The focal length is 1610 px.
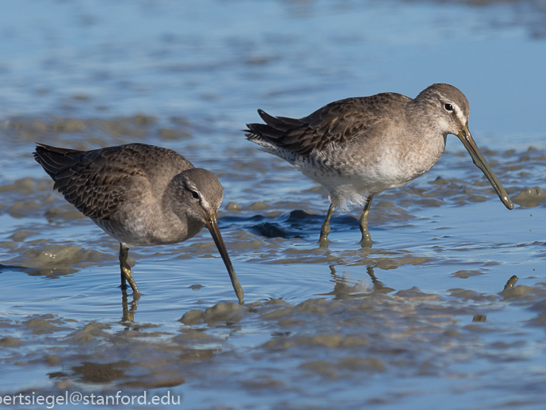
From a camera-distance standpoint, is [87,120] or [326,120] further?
[87,120]

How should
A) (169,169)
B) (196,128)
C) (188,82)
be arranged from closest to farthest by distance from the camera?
(169,169) → (196,128) → (188,82)

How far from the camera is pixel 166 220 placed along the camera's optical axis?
439 inches

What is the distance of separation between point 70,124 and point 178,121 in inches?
59.4

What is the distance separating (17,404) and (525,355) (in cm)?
266

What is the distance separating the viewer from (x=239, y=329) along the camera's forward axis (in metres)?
9.99

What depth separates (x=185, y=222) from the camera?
11184 mm

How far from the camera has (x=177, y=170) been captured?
37.7 ft

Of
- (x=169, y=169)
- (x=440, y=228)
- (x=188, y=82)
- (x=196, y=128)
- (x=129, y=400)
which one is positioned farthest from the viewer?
(x=188, y=82)

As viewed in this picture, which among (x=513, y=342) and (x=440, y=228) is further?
(x=440, y=228)

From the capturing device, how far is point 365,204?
14456 millimetres

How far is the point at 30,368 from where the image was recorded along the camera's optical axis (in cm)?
913

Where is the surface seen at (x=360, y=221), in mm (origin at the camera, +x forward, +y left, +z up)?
(14081, -764, -146)

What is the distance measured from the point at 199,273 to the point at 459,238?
2.30m

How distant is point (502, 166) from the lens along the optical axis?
17031 millimetres

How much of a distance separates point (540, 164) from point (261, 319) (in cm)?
740

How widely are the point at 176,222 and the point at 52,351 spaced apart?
1853 millimetres

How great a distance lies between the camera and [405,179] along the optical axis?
13602 millimetres

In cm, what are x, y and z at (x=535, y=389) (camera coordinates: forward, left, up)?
(770, -126, -89)

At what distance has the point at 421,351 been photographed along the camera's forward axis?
8.78 metres

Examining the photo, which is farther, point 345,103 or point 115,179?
point 345,103

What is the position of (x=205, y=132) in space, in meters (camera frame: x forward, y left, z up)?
(20.94, 0.88, 0.95)

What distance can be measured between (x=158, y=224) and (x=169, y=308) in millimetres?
589
